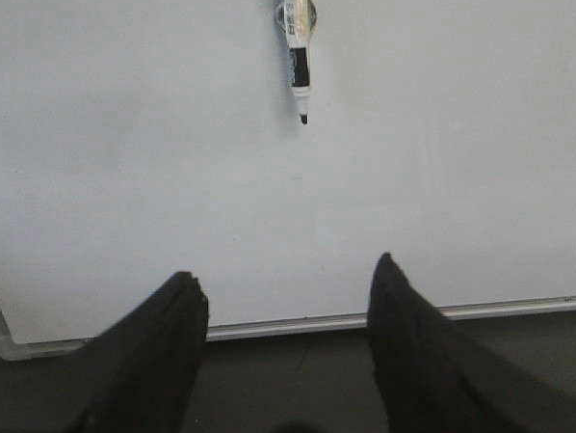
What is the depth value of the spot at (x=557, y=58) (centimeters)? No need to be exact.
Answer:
37 centimetres
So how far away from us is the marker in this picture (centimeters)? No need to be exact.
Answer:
34 centimetres
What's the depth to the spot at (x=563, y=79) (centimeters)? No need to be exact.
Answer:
38 centimetres
